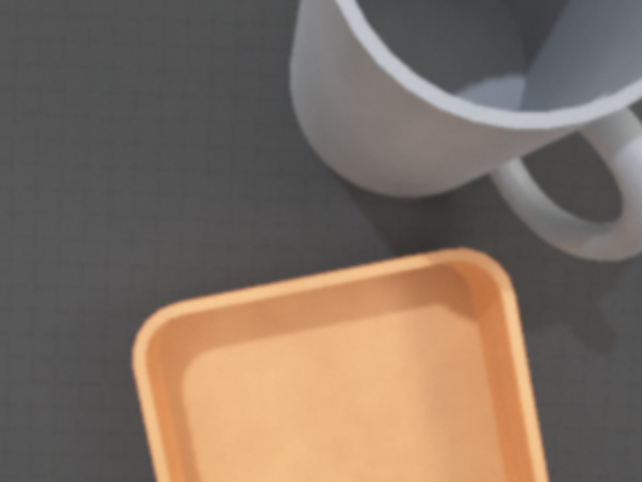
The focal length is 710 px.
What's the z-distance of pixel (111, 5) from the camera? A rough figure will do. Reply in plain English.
Close to 10 inches.
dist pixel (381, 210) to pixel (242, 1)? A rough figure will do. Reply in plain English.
roughly 3 inches
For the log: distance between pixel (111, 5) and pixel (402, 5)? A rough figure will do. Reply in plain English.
Best guess: 4 inches.
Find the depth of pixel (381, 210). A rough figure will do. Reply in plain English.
The depth is 10 inches.
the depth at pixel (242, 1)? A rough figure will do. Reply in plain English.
Looks like 10 inches.
